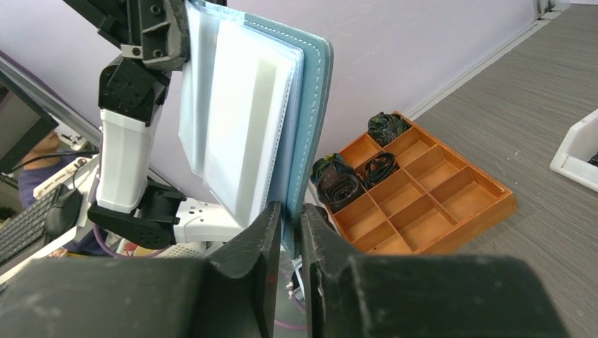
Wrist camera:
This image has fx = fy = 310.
<question>Report the point-to-point distance between the point at (x=185, y=157) and the point at (x=484, y=234). I need it in centimetres. A rough figure will do. Use a full sentence.</question>
<answer>The distance from the point at (x=185, y=157) to the point at (x=484, y=234) is 64 centimeters.</answer>
<question>Of the two, the point at (x=566, y=41) and the point at (x=543, y=120), which one is farther back? Use a full sentence.</question>
<answer>Of the point at (x=566, y=41) and the point at (x=543, y=120), the one sitting further away is the point at (x=566, y=41).</answer>
<question>Seen from the camera, which is farther off, the point at (x=455, y=284) or the point at (x=185, y=157)? Use a full sentence.</question>
<answer>When the point at (x=455, y=284) and the point at (x=185, y=157) are compared by camera distance, the farther is the point at (x=185, y=157).</answer>
<question>I need to know which is nearer the camera, the point at (x=336, y=192) or the point at (x=484, y=234). Use a full sentence.</question>
<answer>Out of the point at (x=336, y=192) and the point at (x=484, y=234), closest to the camera is the point at (x=484, y=234).</answer>
<question>Report the depth value at the point at (x=403, y=79). I need it in centimetres. A rough figure will do. Use a full sentence.</question>
<answer>In camera coordinates, the point at (x=403, y=79) has a depth of 78 centimeters.</answer>
